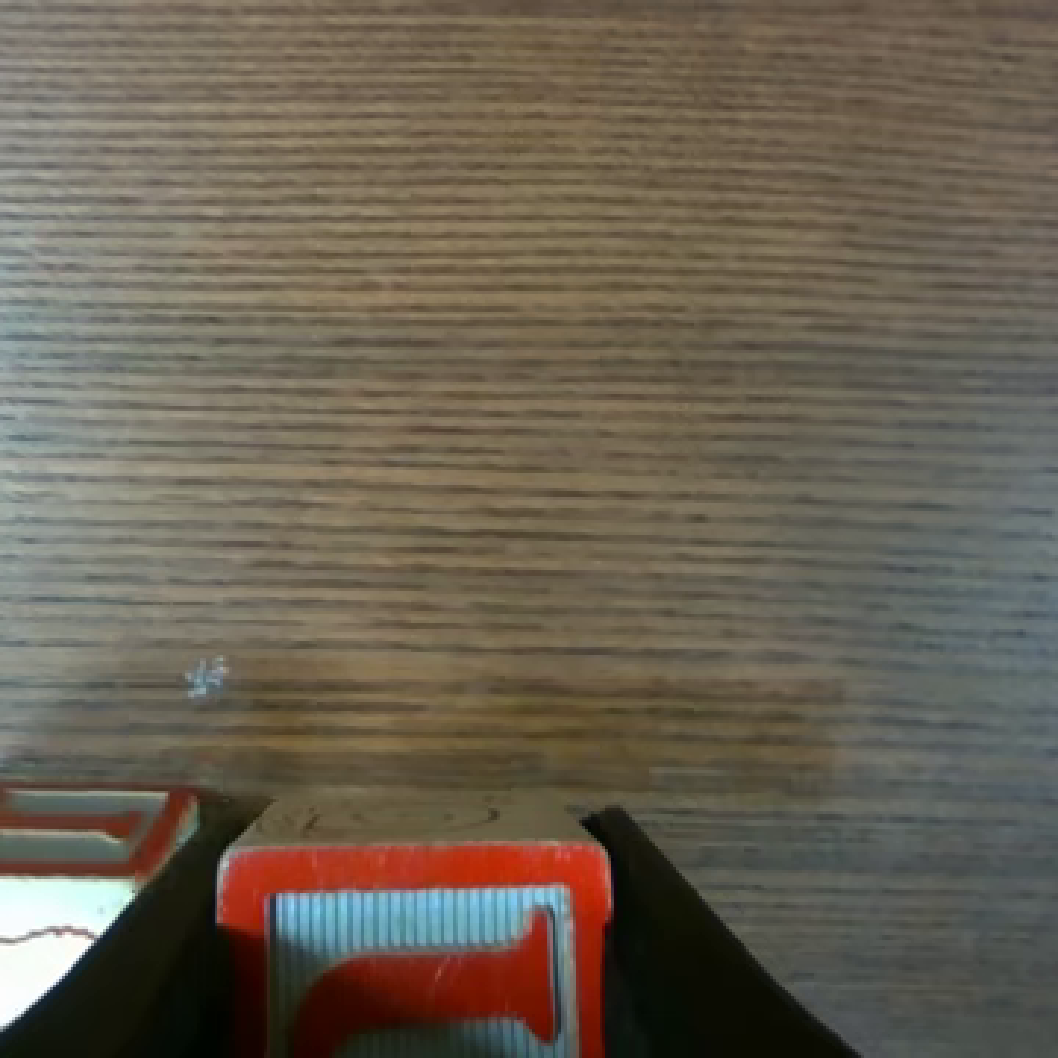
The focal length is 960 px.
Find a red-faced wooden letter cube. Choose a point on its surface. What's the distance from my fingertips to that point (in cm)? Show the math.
Where the fingertips would meet: pixel (408, 869), depth ≈ 9.5 cm
Red-faced wooden letter cube: pixel (412, 912), depth ≈ 7.1 cm
Ahead = object depth − fingertip depth = 7.1 − 9.5 = -2.4 cm
Right of the fingertips ≈ 0.1 cm
Down from the fingertips ≈ -0.5 cm
Distance = √(ahead² + right² + down²) = √((-2.4)² + 0.1² + (-0.5)²) = 2.5 cm
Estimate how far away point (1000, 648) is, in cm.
13.3
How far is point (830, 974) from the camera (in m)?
0.136
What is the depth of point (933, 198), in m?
0.128
